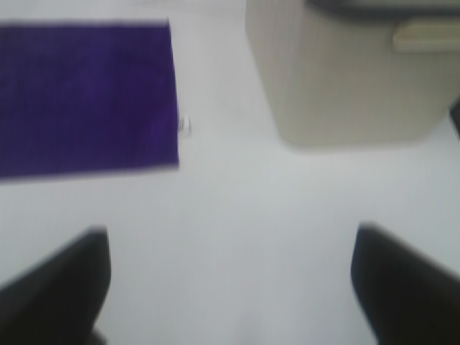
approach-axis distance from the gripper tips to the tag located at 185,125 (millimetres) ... 362
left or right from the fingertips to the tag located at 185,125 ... left
